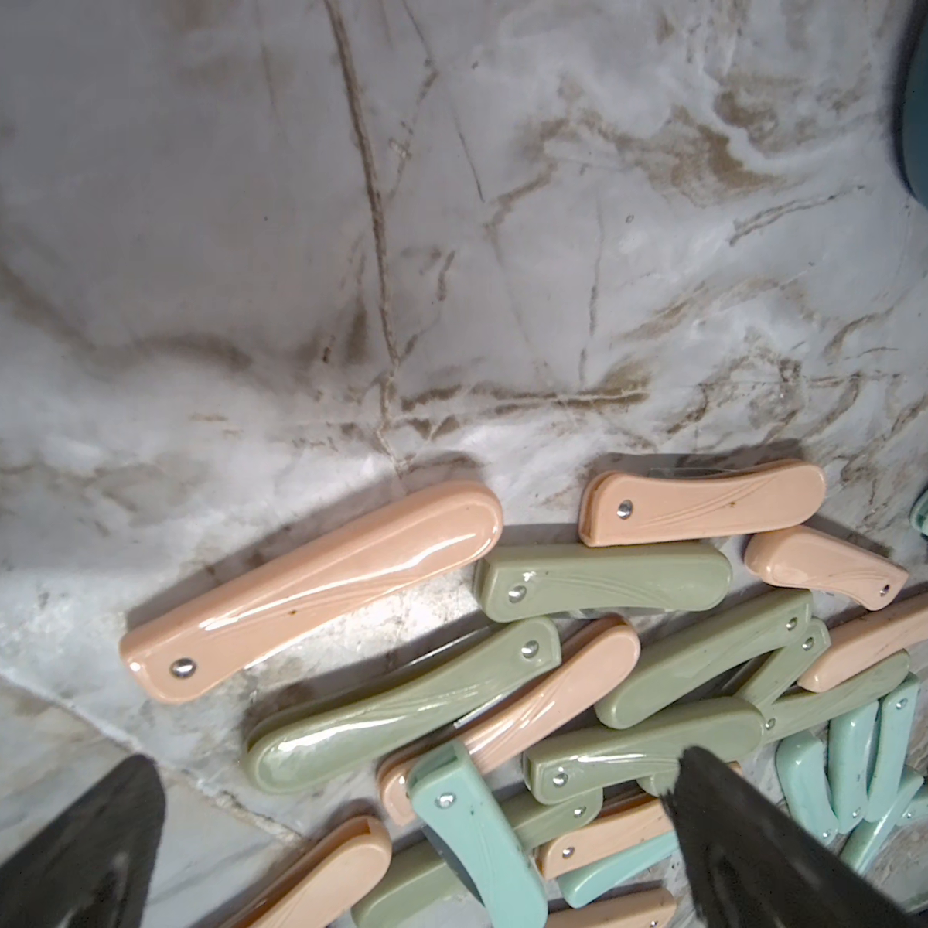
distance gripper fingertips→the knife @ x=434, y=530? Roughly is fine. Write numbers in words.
Six centimetres.

